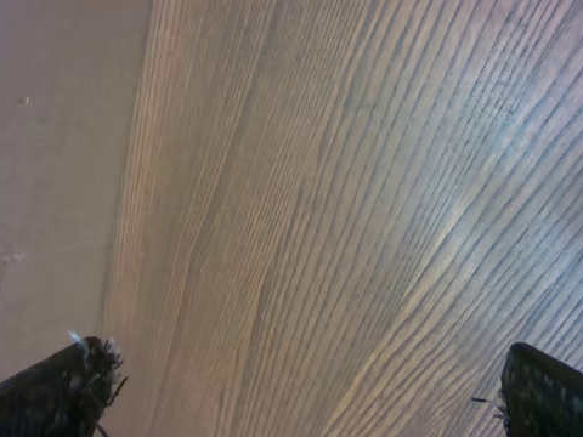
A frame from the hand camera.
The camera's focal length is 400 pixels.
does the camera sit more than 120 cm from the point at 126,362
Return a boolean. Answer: false
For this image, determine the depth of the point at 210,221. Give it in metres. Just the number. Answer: 0.419
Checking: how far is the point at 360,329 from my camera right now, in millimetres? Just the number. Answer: 322
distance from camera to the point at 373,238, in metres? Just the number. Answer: 0.302
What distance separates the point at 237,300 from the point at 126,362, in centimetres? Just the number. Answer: 28.2
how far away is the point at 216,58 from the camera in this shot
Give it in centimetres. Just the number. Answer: 37.7
